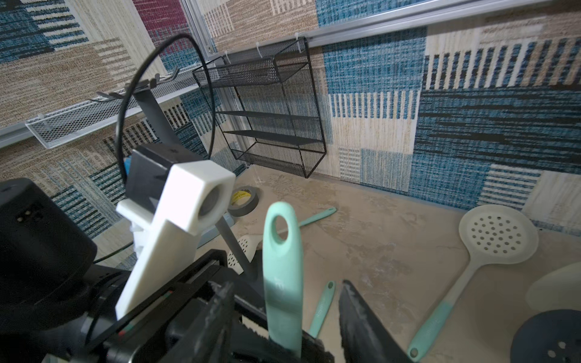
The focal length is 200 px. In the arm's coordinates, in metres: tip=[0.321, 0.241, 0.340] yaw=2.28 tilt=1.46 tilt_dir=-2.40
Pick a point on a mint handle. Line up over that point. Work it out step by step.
Mint handle: at (281, 251)
Where the gripper would land: (300, 324)
Gap right in the image ≈ -0.001 m
Gap up in the image ≈ 0.017 m
Image right, in the arm's axes = (cos(yaw), sin(yaw)) = (cos(2.28), sin(2.28)) = (-0.651, 0.759)
Image up, in the arm's axes = (-sin(yaw), cos(yaw)) = (-0.759, -0.651)
Move = gap right × image right + gap up × image up = -0.001 × (-0.651, 0.759) + 0.017 × (-0.759, -0.651) = (-0.012, -0.012) m
Target = tip + move = (0.321, 0.241) + (-0.012, -0.012) = (0.309, 0.229) m
Distance to move = √((-0.012)² + (-0.012)²) = 0.017 m
Lined up before the move (within 0.02 m)? 0.017 < 0.02, so yes
